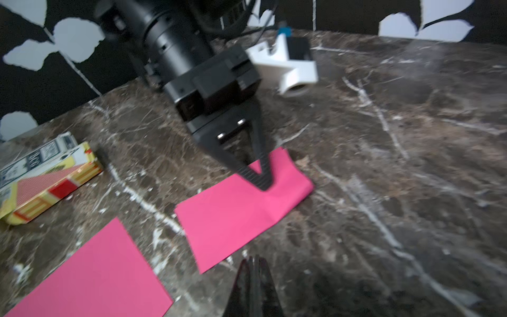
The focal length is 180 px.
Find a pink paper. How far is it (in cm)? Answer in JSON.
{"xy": [240, 214], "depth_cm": 16.9}
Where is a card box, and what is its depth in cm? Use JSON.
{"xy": [47, 180], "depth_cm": 23.5}
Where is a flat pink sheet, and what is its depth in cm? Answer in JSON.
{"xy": [90, 274], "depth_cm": 16.4}
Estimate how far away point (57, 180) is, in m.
0.232
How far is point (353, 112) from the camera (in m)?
0.231
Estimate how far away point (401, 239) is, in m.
0.135
